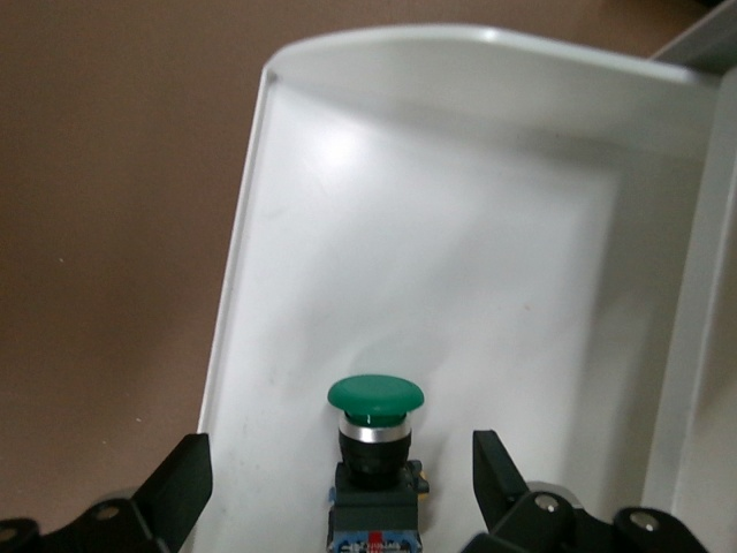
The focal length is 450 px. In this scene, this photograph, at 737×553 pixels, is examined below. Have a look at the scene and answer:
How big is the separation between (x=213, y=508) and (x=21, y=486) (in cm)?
17.4

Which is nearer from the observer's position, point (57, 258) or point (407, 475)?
point (407, 475)

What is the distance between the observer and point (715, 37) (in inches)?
5.35

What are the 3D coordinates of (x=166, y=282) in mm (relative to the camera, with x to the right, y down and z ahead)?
(-128, 3, 277)

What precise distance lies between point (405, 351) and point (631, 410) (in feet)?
0.349

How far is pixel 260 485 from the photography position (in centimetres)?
19.4

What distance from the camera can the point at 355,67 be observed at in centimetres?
17.2

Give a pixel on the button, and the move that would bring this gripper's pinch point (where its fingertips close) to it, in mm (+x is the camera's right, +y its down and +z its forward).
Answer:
(374, 459), offset (12, 8, 3)

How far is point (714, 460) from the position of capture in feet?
0.423

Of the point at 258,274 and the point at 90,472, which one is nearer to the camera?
the point at 258,274

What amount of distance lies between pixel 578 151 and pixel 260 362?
16.9 cm

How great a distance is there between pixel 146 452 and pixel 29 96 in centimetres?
23.1

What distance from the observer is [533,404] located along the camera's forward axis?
0.655ft

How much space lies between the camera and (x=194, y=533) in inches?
7.59

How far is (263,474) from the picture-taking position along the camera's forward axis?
0.194m

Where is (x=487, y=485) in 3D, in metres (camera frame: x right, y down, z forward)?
(0.034, 0.061, 0.130)

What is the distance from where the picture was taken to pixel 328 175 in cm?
19.3

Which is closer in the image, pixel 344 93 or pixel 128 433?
pixel 344 93
